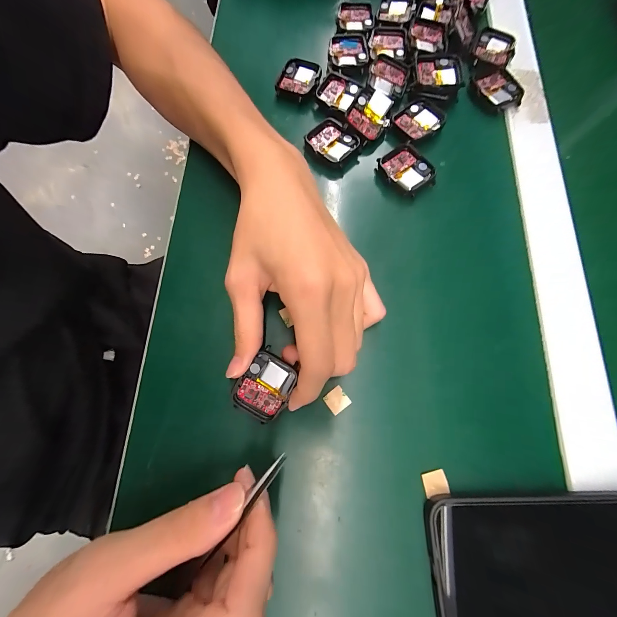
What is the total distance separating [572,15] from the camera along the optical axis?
1.995 ft

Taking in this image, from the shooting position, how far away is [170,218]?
3.559 feet

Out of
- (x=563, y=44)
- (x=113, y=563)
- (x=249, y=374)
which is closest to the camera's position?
(x=113, y=563)

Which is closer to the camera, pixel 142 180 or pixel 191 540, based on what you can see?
pixel 191 540

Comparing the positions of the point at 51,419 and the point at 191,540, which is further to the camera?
the point at 51,419

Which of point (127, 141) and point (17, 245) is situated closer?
point (17, 245)

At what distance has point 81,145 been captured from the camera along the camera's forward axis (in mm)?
1152

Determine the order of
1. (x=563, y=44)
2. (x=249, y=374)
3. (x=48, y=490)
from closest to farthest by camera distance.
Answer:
(x=249, y=374) → (x=48, y=490) → (x=563, y=44)

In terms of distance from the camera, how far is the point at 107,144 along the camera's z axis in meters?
1.177

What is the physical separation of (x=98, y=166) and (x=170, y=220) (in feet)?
1.372

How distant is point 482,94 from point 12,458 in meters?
0.586

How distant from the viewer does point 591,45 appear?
663 mm

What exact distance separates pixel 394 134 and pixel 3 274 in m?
0.377

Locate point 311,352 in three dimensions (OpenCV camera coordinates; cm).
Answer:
(0.2, 2.4, 14.8)

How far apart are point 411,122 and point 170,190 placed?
1134 mm

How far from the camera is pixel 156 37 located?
210mm

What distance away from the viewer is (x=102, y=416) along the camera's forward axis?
0.328m

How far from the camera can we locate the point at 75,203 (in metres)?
1.081

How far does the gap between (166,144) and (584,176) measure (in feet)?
4.722

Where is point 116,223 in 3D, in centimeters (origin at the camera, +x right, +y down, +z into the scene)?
(-77.5, -34.3, 108.6)

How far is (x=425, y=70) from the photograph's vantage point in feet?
0.805

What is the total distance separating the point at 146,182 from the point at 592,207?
146.0 centimetres

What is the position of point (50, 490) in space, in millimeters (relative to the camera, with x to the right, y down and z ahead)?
(-273, 193, 285)
